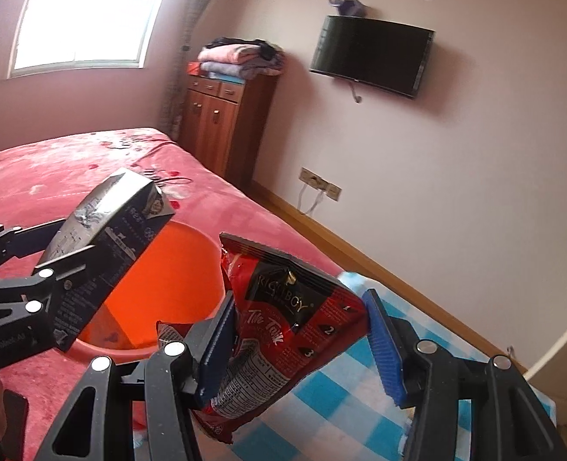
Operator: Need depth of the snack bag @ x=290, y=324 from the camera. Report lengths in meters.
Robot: 0.10
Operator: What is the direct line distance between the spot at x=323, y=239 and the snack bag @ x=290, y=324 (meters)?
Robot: 1.72
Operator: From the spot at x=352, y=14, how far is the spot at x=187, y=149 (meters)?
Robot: 1.80
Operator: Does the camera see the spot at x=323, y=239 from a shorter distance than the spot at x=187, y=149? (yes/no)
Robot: Yes.
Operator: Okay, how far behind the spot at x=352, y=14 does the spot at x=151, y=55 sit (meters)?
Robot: 0.66
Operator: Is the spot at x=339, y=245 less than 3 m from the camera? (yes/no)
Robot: Yes.
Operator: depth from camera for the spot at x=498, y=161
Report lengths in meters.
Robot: 0.95
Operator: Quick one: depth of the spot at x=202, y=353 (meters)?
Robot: 0.07
